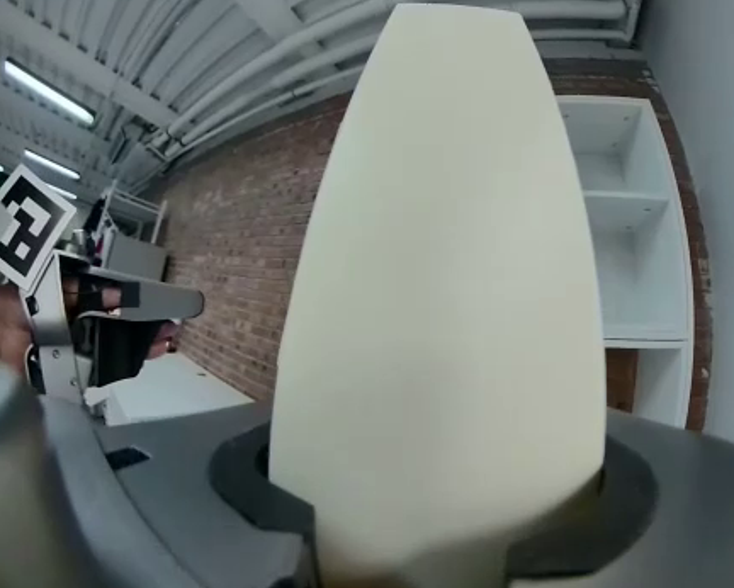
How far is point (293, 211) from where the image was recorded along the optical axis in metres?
1.37

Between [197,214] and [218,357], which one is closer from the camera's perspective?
[218,357]

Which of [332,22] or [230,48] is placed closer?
[332,22]

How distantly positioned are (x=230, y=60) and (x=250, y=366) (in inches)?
85.50

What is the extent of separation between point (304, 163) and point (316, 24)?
760 mm

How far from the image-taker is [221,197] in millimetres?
1824

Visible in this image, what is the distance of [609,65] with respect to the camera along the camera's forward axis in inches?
22.62

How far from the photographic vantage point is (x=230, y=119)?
171.5 centimetres

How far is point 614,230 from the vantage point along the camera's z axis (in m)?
0.52

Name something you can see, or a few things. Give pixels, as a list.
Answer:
- board (449,311)

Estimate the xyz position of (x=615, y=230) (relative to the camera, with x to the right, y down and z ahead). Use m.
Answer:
(0.728, -0.168, 0.519)

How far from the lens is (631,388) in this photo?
0.50 meters

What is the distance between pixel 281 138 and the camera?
5.215ft

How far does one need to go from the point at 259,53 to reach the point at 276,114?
0.47 metres

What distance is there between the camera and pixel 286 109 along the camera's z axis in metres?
1.62

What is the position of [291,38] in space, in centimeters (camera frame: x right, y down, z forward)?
(-49.8, -132.5, 100.3)

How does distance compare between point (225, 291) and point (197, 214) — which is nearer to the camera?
point (225, 291)

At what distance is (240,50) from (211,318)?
1.90 m
